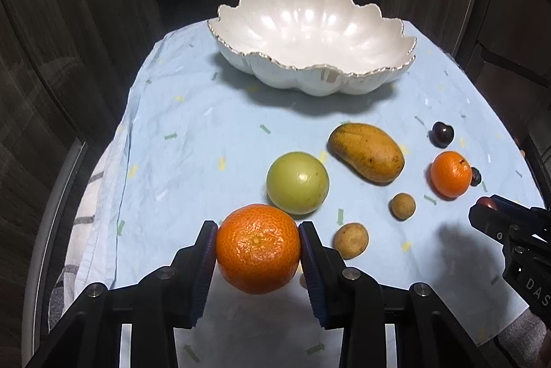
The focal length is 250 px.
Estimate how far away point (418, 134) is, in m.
0.239
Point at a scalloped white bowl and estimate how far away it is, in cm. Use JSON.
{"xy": [316, 44], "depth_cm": 34.8}
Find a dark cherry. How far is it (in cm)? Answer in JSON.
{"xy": [442, 134], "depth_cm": 21.5}
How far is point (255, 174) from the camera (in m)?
0.223
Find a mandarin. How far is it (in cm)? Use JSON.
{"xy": [257, 239], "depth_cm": 10.3}
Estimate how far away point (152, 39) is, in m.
0.582
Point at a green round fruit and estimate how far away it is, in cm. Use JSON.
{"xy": [296, 177], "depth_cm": 17.0}
